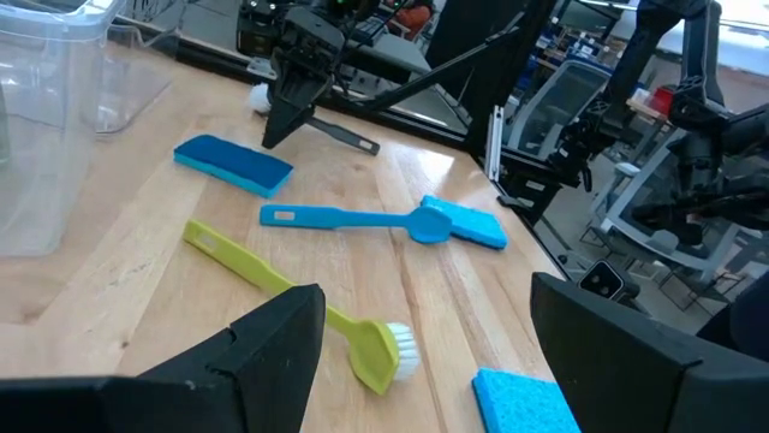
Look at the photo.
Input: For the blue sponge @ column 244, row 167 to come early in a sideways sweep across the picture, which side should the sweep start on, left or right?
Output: left
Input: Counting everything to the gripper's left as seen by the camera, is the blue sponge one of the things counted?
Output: yes
